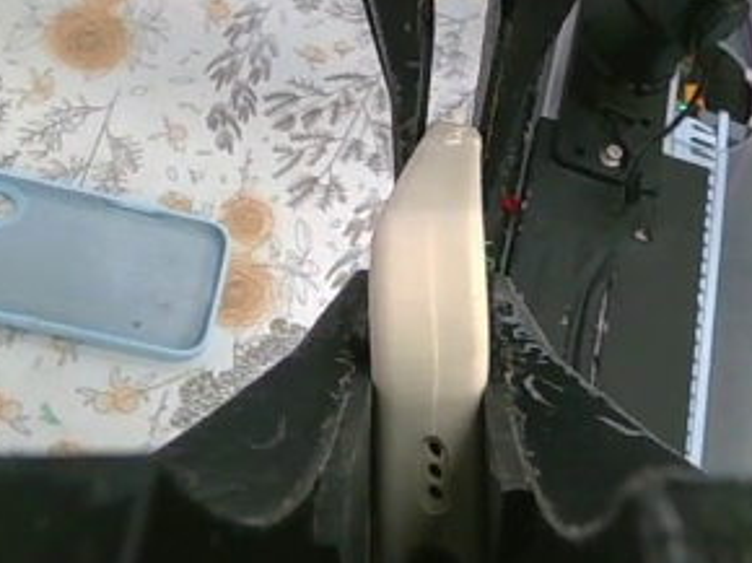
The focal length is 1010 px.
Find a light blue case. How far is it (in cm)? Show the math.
Position in the image: (19, 250)
Edges: (47, 332), (76, 189)
Span in pixels = sqrt((76 - 47)**2 + (332 - 189)**2) = 146 px
Real span ~ 7.6 cm
Distance from the camera = focal length * real span / span in pixels = 1010 * 7.6 / 146 = 52.6 cm
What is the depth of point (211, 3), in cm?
61.0
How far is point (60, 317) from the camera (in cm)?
49.2
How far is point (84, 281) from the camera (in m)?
0.504
